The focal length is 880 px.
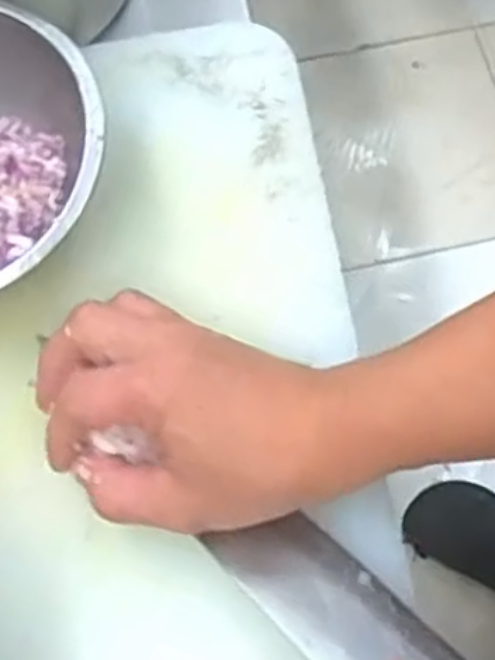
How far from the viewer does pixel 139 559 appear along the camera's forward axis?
40.1 centimetres

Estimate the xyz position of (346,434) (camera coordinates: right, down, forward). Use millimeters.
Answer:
(39, 39, 343)

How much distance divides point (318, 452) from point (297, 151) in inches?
6.80

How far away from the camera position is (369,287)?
4.478 ft

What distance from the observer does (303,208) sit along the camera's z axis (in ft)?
1.441

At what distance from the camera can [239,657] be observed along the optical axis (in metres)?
0.386

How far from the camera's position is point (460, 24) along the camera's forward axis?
152.9cm

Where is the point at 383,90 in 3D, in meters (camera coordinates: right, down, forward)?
(0.231, -0.406, 1.452)

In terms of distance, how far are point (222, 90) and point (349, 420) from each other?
206mm

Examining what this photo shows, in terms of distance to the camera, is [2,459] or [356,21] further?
[356,21]

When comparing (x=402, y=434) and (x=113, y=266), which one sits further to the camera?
(x=113, y=266)

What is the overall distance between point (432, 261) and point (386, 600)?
1.037 meters

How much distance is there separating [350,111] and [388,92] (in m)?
0.077

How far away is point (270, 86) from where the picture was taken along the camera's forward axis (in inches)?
18.02

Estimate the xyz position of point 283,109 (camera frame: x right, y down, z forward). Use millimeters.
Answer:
(19, -117, 455)

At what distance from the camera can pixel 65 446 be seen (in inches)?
15.09

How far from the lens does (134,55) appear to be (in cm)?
47.5

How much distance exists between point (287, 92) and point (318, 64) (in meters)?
1.068

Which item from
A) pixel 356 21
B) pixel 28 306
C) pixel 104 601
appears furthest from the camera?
pixel 356 21

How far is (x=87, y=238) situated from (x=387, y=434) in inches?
7.53

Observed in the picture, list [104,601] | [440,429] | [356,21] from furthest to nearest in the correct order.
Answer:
[356,21]
[104,601]
[440,429]

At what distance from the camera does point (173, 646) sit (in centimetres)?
39.0

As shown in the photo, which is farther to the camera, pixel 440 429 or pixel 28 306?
pixel 28 306
